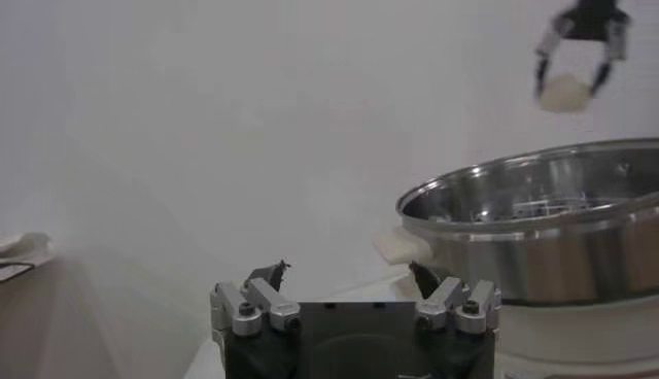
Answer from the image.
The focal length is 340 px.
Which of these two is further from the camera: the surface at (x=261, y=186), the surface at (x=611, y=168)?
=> surface at (x=261, y=186)
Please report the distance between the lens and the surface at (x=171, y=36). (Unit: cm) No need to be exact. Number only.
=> 60
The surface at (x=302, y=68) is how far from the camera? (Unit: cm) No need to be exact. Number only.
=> 64
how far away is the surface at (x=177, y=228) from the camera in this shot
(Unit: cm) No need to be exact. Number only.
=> 65
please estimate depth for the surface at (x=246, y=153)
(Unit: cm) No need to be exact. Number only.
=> 65
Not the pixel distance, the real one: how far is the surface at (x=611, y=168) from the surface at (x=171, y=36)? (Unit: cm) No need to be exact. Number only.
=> 70
